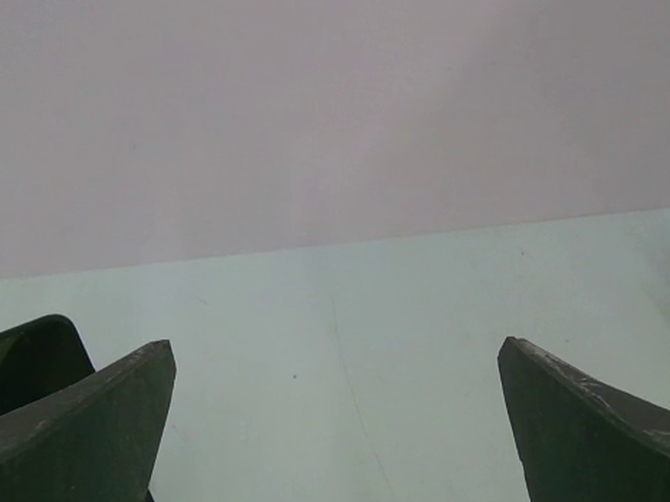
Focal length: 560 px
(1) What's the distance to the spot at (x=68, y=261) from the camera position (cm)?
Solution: approx. 67.3 cm
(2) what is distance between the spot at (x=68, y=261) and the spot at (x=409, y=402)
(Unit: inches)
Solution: approx. 17.1 in
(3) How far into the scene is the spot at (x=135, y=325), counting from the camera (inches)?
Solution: approx. 24.4 in
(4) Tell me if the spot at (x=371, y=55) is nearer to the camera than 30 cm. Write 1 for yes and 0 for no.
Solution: 0
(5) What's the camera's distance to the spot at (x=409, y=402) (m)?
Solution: approx. 0.538 m
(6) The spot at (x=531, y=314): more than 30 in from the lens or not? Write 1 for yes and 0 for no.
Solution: 0
